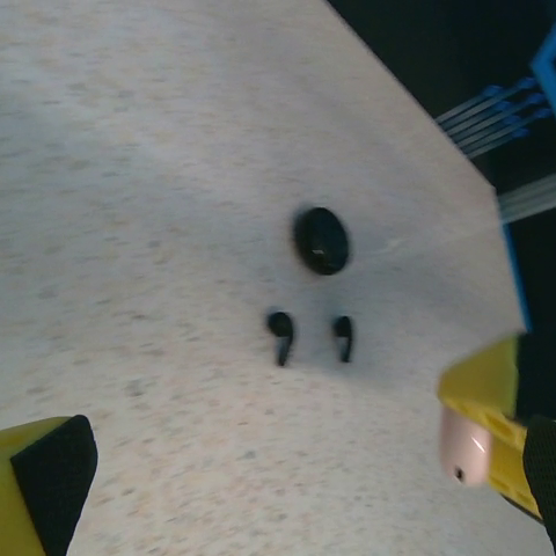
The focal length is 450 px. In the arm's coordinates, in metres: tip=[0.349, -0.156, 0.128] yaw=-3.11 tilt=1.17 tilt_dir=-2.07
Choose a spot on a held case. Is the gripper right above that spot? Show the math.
Held case: at (463, 446)
Spot straight below the gripper: (59, 462)
Error right in the picture ~ 0.117 m
Error up in the picture ~ 0.009 m
Picture right, in the arm's axes = (cos(yaw), sin(yaw)) = (cos(-3.11), sin(-3.11)) = (-1.000, -0.032)
Picture up, in the arm's axes = (-sin(yaw), cos(yaw)) = (0.032, -1.000)
Move = error right * picture right + error up * picture up = 0.117 * (-1.000, -0.032) + 0.009 * (0.032, -1.000) = (-0.117, -0.013) m
Goal = tip + move = (0.349, -0.156) + (-0.117, -0.013) = (0.232, -0.169) m
Length of the move = sqrt((-0.117)**2 + (-0.013)**2) = 0.118 m
Lined up (within 0.02 m)? 0.118 >= 0.02, so no
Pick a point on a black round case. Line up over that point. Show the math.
Black round case: at (321, 240)
Spot straight below the gripper: (59, 462)
Error right in the picture ~ 0.133 m
Error up in the picture ~ 0.147 m
Picture right, in the arm's axes = (cos(yaw), sin(yaw)) = (cos(-3.11), sin(-3.11)) = (-1.000, -0.032)
Picture up, in the arm's axes = (-sin(yaw), cos(yaw)) = (0.032, -1.000)
Move = error right * picture right + error up * picture up = 0.133 * (-1.000, -0.032) + 0.147 * (0.032, -1.000) = (-0.128, -0.151) m
Goal = tip + move = (0.349, -0.156) + (-0.128, -0.151) = (0.221, -0.307) m
Length of the move = sqrt((-0.128)**2 + (-0.151)**2) = 0.198 m
Lined up before the move (within 0.02 m)? 0.198 >= 0.02, so no
